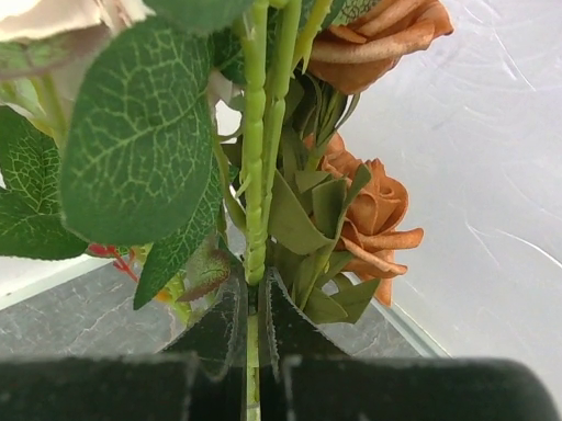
I'd like the distance from the camera to the point at (132,282). Answer in a sentence.
=> By my estimate, the point at (132,282) is 21in from the camera.
Need depth of the point at (211,320) from the camera. Tell me briefly.
=> The point at (211,320) lies at roughly 4in from the camera.
Is the point at (437,212) more remote from the camera than the point at (552,20)?
=> Yes.
Looking at this photo, is the point at (504,316) farther from the camera than the point at (510,53)?
=> Yes.
Between the point at (504,316) and the point at (132,282), how far is it? Answer in a sentence.
=> From the point at (132,282) to the point at (504,316) it is 16in.
the depth at the point at (487,185)? Tell me briefly.
=> The camera is separated from the point at (487,185) by 15in.
Straight-line distance, the point at (552,20) to the point at (487,185)? Answer in a sentence.
=> Taking depth into account, the point at (552,20) and the point at (487,185) are 5in apart.
